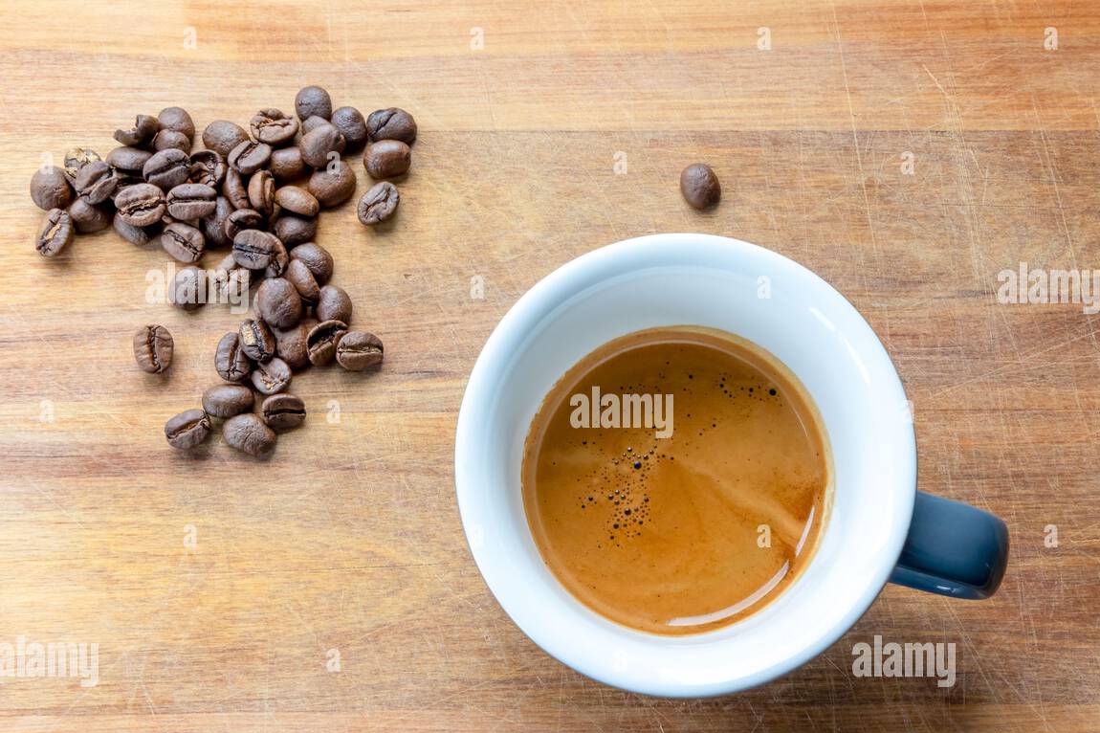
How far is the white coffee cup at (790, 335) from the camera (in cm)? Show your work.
Opposite edges: (683, 233), (683, 698)
Real size ≈ 8.9 cm
Apparent size = 698 - 233 = 465 px
Focal length ≈ 1260 px
Distance = focal length · real size / apparent size = 1260 · 8.9 / 465 = 24.1 cm
